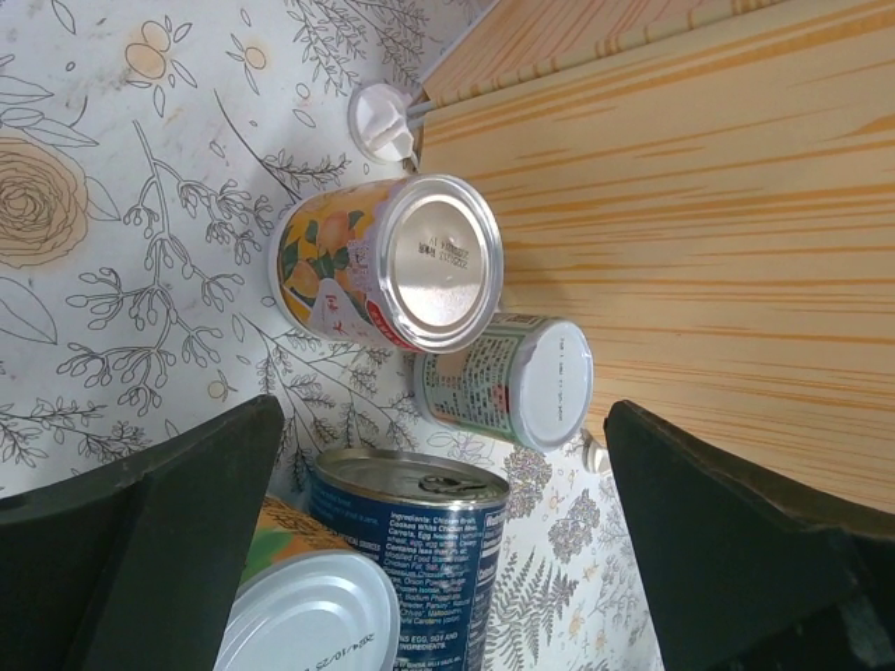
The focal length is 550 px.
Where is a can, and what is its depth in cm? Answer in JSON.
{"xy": [393, 262], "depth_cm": 18.0}
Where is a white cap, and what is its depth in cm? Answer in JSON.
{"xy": [378, 108], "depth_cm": 24.5}
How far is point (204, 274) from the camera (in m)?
0.21
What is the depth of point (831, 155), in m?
0.17
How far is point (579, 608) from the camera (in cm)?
44.5
